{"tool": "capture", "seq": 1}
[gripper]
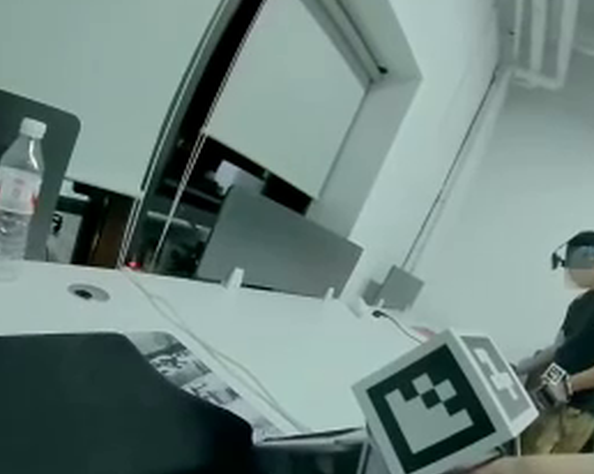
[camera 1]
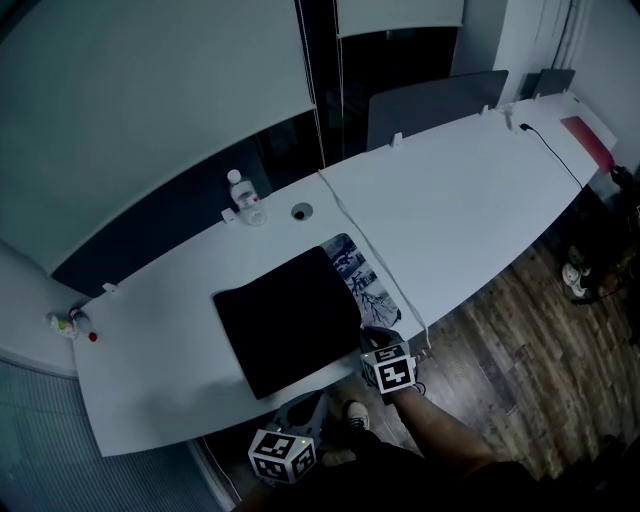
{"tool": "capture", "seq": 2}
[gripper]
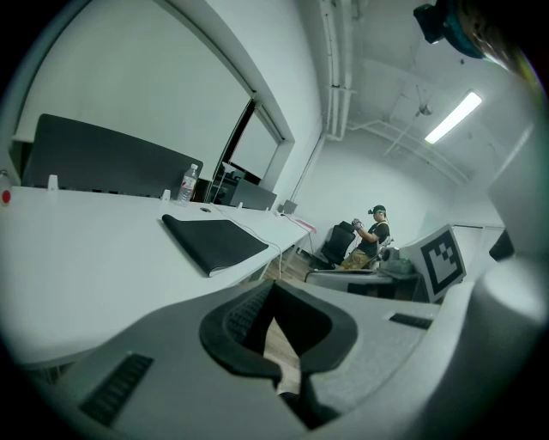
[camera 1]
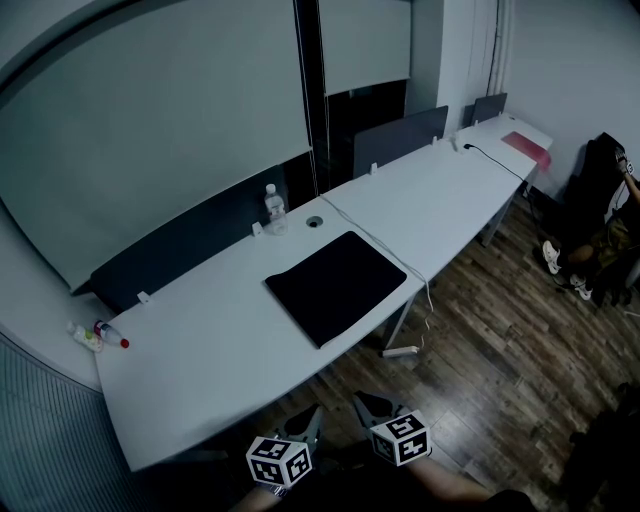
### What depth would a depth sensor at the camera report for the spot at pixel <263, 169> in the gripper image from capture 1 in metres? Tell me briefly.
The depth is 1.28 metres.

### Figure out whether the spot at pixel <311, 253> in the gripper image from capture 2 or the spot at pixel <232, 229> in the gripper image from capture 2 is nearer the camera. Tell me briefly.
I'd say the spot at pixel <232, 229> in the gripper image from capture 2.

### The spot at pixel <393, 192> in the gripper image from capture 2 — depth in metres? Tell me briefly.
About 2.39 metres.

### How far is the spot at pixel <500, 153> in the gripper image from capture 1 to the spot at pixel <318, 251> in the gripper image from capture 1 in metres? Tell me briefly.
That's roughly 2.22 metres.

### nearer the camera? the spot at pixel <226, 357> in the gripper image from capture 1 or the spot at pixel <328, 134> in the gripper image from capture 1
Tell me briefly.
Closer: the spot at pixel <226, 357> in the gripper image from capture 1

